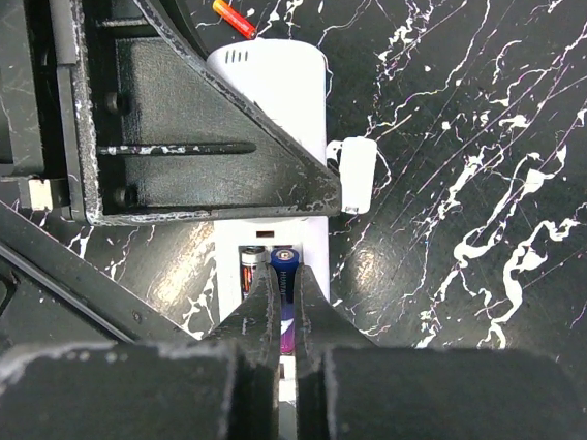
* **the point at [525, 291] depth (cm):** 31
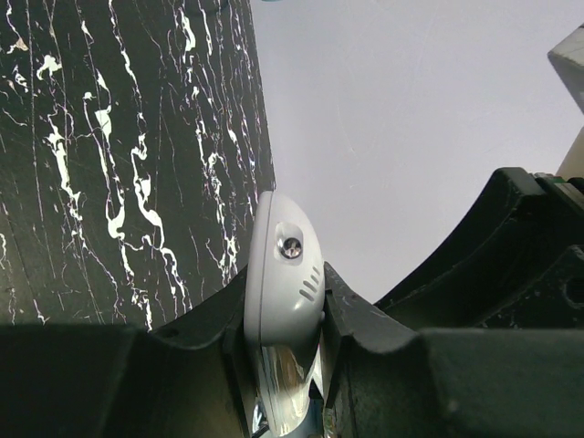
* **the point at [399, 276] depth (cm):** 75
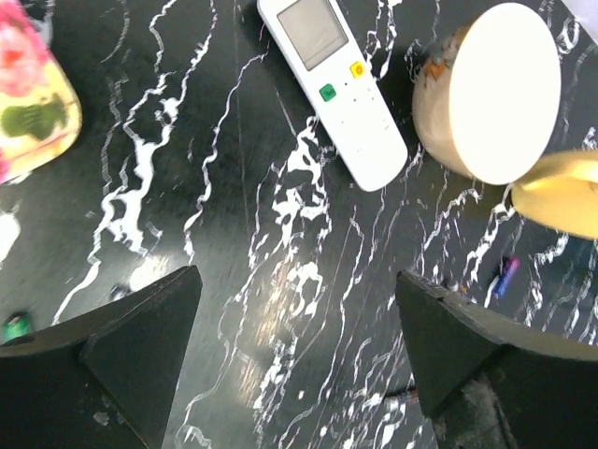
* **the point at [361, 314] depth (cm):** 31
